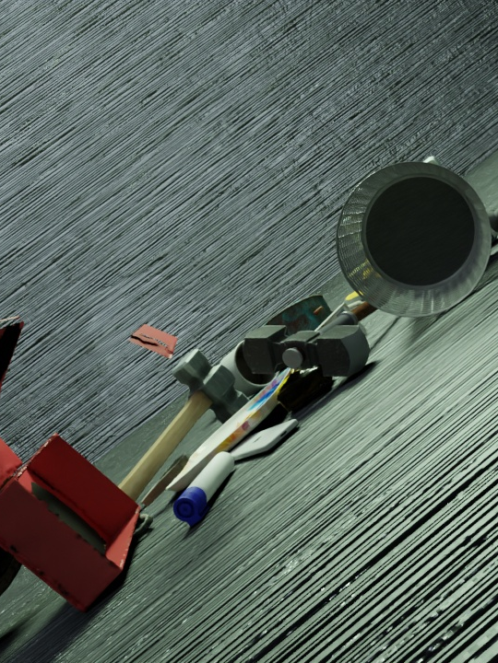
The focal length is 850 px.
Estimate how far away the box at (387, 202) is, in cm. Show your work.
Opposite edges: (337, 223), (452, 222)
Physical size parallel to the image plane ≈ 19.7 cm
Size in pixels = √((452 - 337)² + (223 - 222)²) = 115 px
Depth = focal length · physical size / size in pixels = 850 · 19.7 / 115 = 145.6 cm
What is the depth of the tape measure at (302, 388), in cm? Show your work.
Opposite edges: (283, 407), (330, 376)
Physical size parallel to the image plane ≈ 6.4 cm
Size in pixels = √((330 - 283)² + (407 - 376)²) = 56 px
Depth = focal length · physical size / size in pixels = 850 · 6.4 / 56 = 97.1 cm
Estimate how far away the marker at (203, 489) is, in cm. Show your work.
Opposite edges: (233, 457), (179, 519)
Physical size parallel to the image plane ≈ 8.1 cm
Size in pixels = √((233 - 179)² + (519 - 457)²) = 82 px
Depth = focal length · physical size / size in pixels = 850 · 8.1 / 82 = 84.0 cm
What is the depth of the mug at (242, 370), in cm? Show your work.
Opposite edges: (228, 352), (260, 389)
Physical size parallel to the image plane ≈ 8.1 cm
Size in pixels = √((260 - 228)² + (389 - 352)²) = 49 px
Depth = focal length · physical size / size in pixels = 850 · 8.1 / 49 = 140.5 cm
